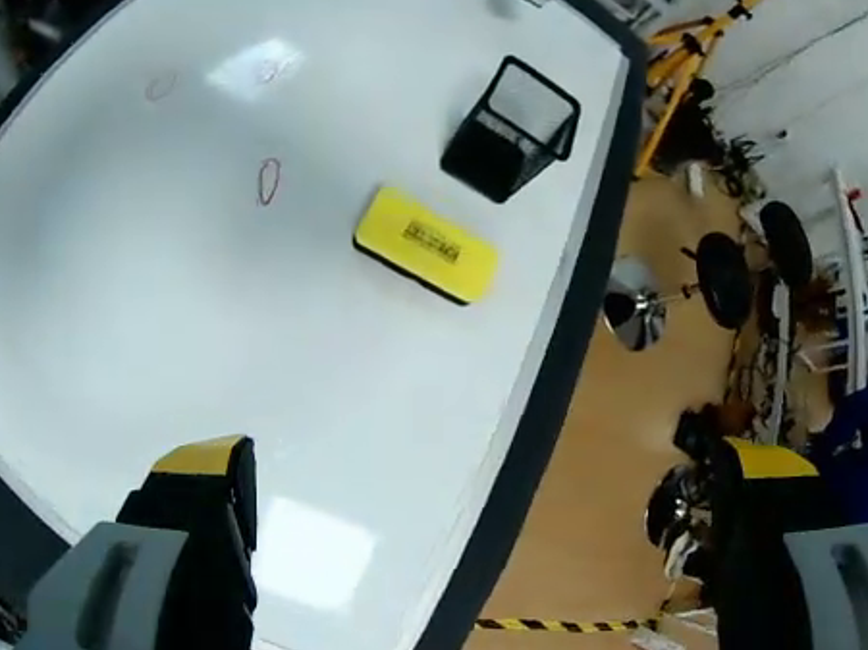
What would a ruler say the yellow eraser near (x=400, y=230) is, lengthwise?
4.3 inches
